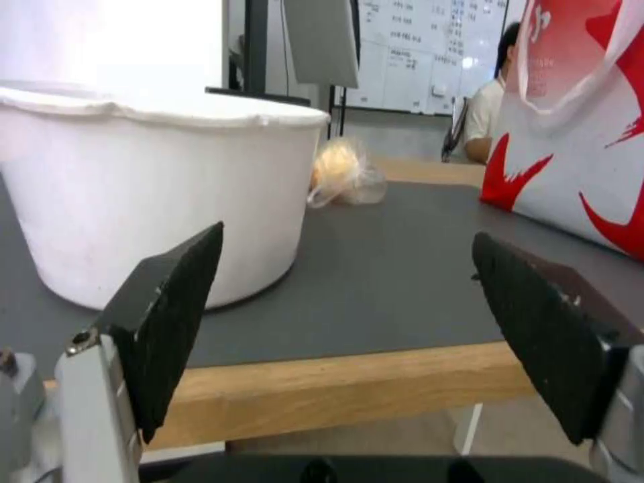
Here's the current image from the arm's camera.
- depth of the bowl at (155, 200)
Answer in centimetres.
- Approx. 15.9 cm
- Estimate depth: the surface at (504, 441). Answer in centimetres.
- Approx. 126.0 cm
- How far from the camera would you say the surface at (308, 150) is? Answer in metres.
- Approx. 0.218 m
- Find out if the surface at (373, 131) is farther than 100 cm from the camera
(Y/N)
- Y
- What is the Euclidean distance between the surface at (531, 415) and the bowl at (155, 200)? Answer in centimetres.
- Approx. 166.9 cm
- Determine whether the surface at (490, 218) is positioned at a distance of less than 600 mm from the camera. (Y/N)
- Y
